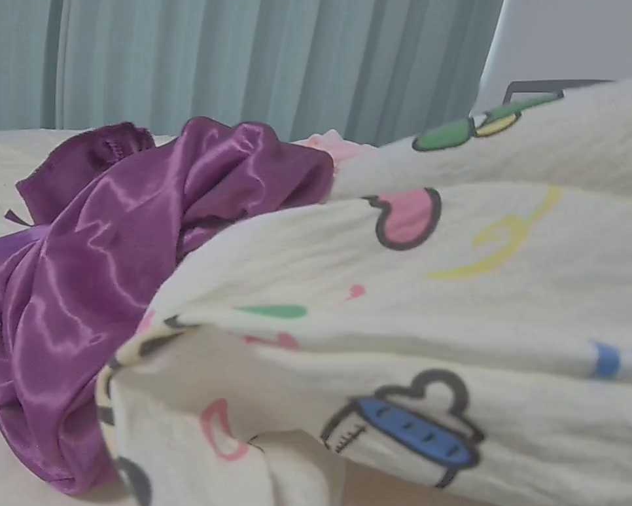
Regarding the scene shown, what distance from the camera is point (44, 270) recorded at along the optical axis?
0.107m

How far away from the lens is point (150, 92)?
128.9 centimetres

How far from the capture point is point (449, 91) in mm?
1452

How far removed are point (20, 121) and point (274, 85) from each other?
1149 mm

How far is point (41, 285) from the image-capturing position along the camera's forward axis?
0.101 metres

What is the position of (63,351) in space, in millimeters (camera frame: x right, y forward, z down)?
(-82, 89, 27)

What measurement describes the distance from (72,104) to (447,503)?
176.6 cm

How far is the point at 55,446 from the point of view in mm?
73

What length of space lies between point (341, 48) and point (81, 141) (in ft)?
4.505

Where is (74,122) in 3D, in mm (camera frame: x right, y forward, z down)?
(-1023, 1286, -633)

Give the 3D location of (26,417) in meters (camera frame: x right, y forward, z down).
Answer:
(-0.088, 0.073, 0.044)

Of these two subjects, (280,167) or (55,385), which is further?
(280,167)

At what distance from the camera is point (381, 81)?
55.09 inches

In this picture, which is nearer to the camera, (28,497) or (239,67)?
(28,497)

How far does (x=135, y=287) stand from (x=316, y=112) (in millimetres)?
1394

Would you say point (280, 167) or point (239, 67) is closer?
point (280, 167)

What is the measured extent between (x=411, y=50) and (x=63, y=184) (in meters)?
1.557

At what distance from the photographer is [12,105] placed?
119.6 cm

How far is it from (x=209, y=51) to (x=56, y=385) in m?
1.483

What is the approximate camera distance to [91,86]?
1.246 m

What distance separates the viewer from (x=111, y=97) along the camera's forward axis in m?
1.274
